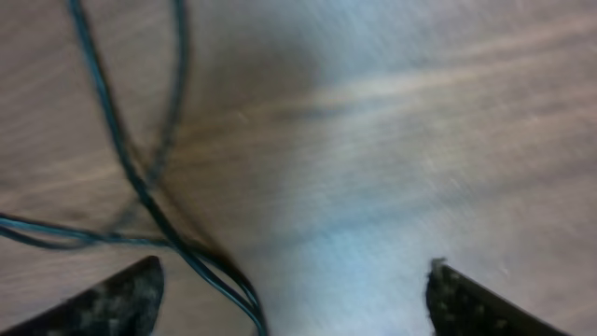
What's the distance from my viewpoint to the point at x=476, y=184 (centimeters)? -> About 16.8 cm
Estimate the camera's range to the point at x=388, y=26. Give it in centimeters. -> About 13.9 cm
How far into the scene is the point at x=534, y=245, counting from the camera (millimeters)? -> About 184 mm
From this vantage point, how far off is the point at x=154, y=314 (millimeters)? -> About 90 mm
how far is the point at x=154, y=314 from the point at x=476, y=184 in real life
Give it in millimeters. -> About 166 mm
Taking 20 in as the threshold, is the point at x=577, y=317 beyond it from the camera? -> No
